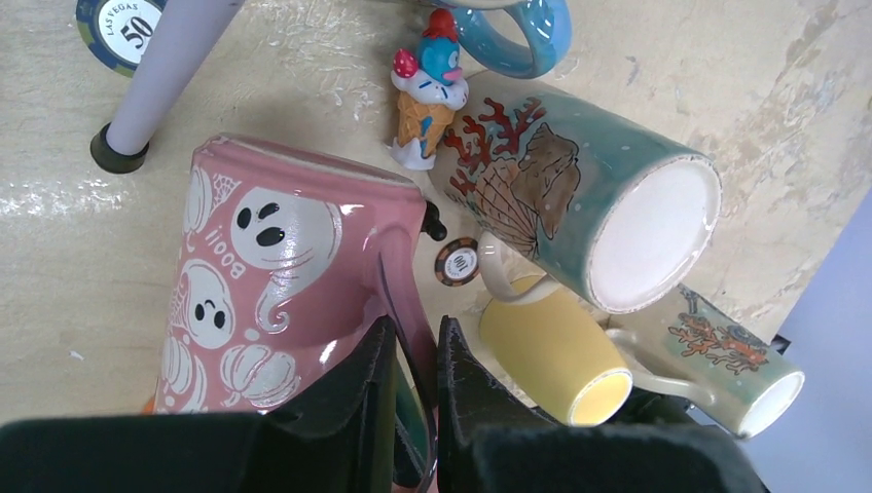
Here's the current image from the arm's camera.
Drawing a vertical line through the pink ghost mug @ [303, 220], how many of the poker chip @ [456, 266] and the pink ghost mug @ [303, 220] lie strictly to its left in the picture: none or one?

none

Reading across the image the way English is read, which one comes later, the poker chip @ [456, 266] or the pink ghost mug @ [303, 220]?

the poker chip

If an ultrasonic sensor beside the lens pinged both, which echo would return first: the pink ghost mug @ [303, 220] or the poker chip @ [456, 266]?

the pink ghost mug

